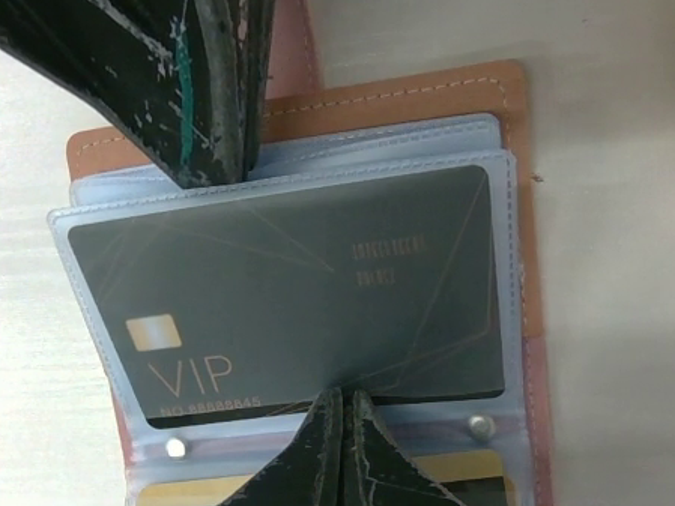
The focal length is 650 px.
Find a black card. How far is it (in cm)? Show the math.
Location: (275, 296)
Opposite edges: (106, 328), (494, 279)
Size in the image = √((494 − 106)² + (328 − 279)²) = 391 px
Physical size ≈ 8.7 cm
Distance = focal length × physical size / size in the image = 650 × 8.7 / 391 = 14.5 cm
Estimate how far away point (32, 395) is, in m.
0.17
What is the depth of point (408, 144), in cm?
13.6
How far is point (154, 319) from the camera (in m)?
0.15
